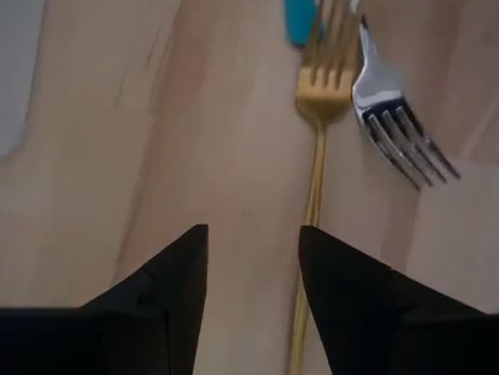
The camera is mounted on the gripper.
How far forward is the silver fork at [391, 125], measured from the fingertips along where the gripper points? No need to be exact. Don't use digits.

three inches

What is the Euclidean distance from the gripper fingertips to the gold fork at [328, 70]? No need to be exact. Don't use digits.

four inches

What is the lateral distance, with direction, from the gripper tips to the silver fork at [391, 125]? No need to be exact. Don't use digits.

three inches to the right

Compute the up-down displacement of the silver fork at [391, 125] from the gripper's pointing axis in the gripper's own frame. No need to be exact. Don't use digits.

one inch up

